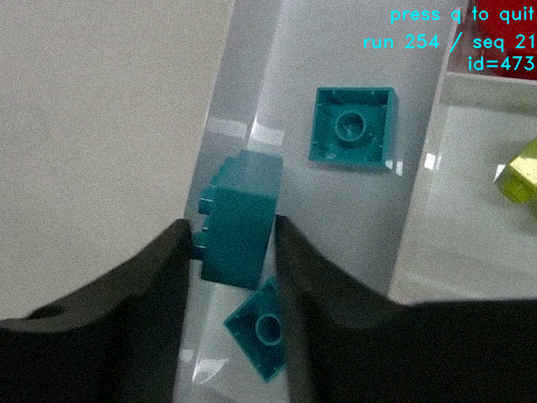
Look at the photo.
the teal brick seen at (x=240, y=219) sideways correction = right by 0.3 centimetres
